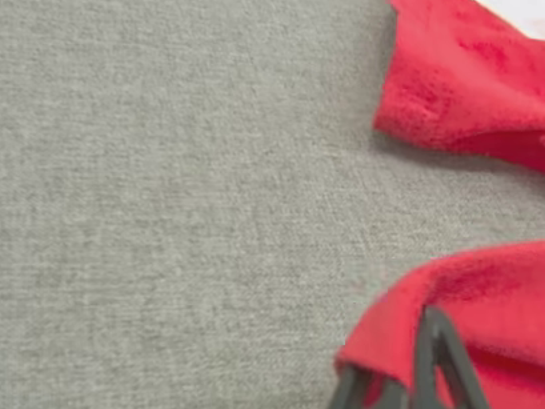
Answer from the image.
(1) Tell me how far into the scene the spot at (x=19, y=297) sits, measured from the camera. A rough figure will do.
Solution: 14 centimetres
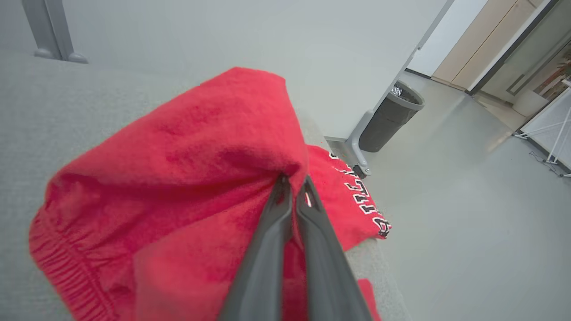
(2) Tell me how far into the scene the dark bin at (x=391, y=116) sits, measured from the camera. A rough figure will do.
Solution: 97 centimetres
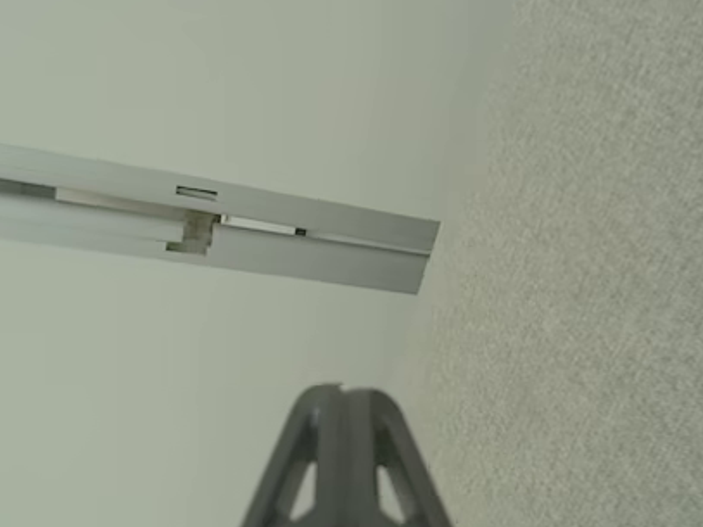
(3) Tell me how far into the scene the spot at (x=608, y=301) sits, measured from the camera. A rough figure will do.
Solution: 25 centimetres
